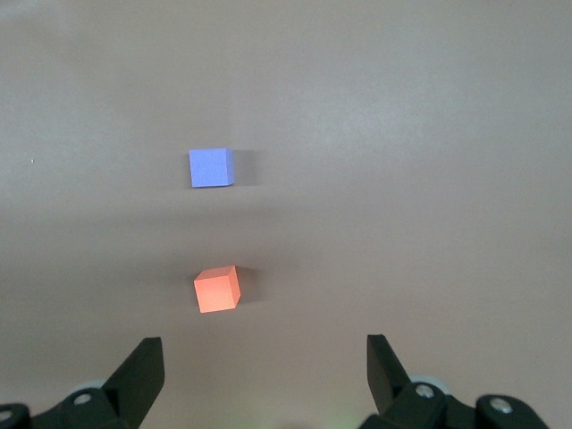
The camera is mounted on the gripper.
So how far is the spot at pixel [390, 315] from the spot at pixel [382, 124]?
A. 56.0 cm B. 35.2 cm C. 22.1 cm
B.

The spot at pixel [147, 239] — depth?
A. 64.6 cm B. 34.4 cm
A.

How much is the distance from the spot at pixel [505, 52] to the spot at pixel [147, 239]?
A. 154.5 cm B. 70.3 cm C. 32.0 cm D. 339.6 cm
B.

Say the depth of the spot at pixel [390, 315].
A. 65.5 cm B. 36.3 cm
A.

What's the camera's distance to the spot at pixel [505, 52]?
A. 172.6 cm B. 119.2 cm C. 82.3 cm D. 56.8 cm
D.

